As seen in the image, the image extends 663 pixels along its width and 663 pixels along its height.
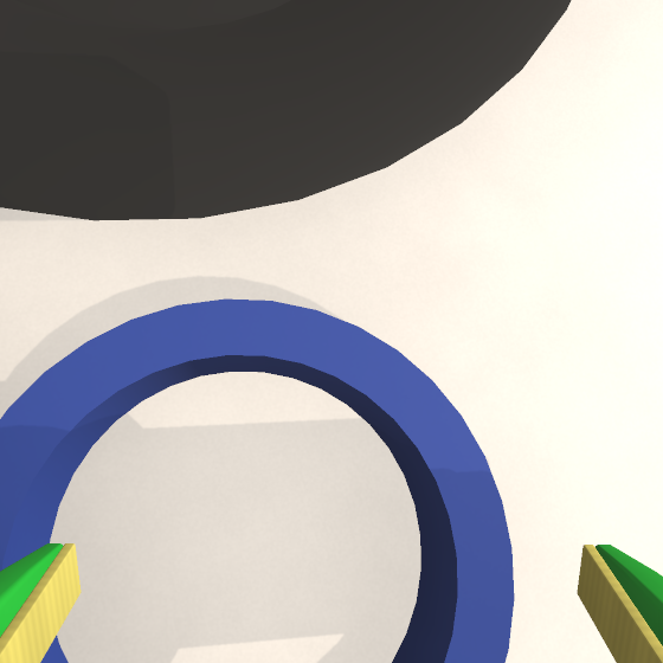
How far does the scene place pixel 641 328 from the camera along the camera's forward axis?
0.15 m

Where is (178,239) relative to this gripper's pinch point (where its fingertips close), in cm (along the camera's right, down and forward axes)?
(-3.4, -6.1, 3.1)

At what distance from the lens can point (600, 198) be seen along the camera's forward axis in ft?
0.50

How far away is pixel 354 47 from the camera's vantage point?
140 mm

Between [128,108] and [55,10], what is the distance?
0.110 ft

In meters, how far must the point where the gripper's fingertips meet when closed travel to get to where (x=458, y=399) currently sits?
0.05

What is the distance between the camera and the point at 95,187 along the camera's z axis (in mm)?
124

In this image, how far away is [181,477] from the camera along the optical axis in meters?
0.13

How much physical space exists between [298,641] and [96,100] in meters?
0.12

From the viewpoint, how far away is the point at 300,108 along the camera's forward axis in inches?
5.30

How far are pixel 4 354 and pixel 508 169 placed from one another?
0.401ft

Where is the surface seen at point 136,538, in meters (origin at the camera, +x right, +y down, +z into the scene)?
(-0.039, 0.042, 0.125)

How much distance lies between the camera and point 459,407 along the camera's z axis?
0.456ft

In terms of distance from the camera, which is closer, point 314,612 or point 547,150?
point 314,612

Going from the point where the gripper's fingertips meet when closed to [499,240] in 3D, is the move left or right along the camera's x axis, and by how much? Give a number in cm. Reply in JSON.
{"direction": "right", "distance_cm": 4.0}

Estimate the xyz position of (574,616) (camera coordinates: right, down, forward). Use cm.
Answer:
(5.3, 6.1, 13.3)

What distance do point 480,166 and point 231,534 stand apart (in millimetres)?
103

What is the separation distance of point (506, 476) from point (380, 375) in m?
0.04

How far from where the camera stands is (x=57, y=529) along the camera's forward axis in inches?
4.87

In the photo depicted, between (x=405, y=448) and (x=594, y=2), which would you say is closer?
(x=405, y=448)

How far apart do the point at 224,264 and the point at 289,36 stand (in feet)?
0.18

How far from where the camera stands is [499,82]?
5.49 inches

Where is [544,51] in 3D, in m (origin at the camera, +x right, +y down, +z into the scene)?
(0.055, -0.072, 0.159)
